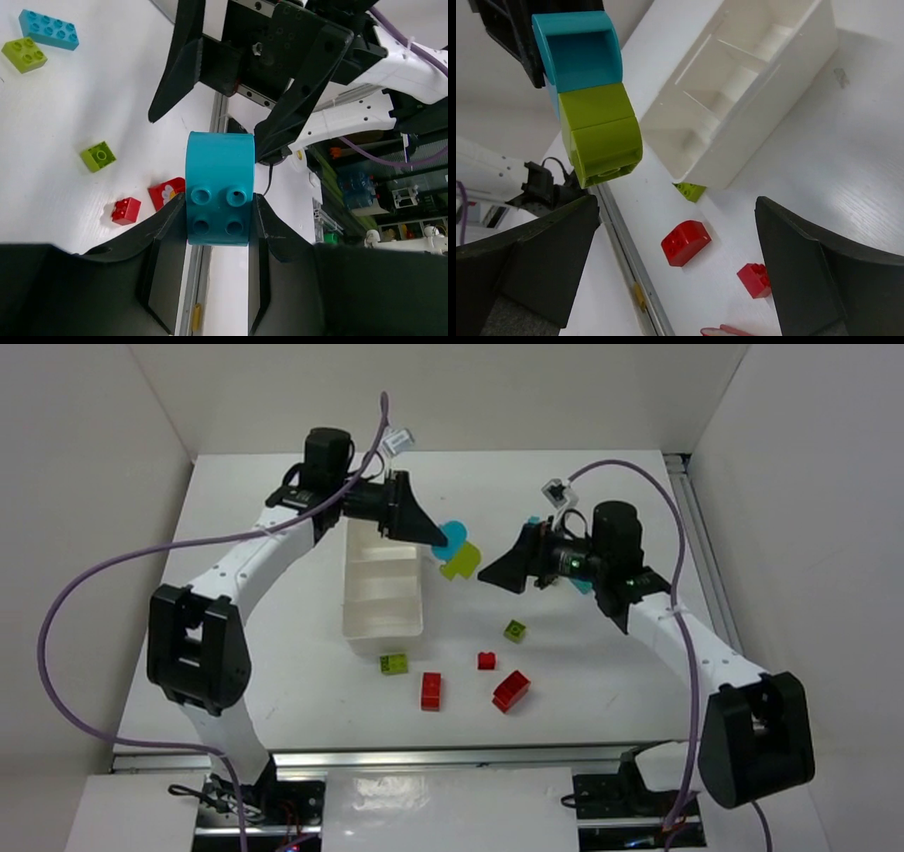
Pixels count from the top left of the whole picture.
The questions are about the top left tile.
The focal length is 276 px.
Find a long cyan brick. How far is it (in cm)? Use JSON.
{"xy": [49, 29], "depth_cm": 36.2}
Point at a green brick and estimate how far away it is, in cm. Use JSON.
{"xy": [24, 55], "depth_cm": 32.7}
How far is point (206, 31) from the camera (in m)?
0.687
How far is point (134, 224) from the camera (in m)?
0.404
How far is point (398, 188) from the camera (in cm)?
446.5
